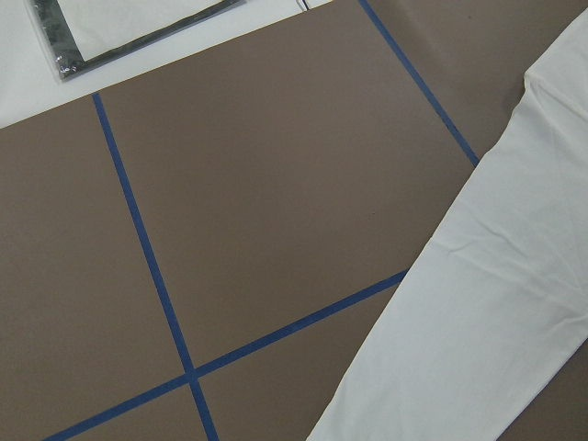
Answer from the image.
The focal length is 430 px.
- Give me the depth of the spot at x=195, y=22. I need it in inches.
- About 29.8 in.
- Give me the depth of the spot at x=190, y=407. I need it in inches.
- About 17.1 in.
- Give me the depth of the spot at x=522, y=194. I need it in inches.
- About 19.7 in.
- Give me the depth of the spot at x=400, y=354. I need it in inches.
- About 17.4 in.
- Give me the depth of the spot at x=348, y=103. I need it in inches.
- About 21.9 in.
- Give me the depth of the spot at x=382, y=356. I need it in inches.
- About 17.4 in.
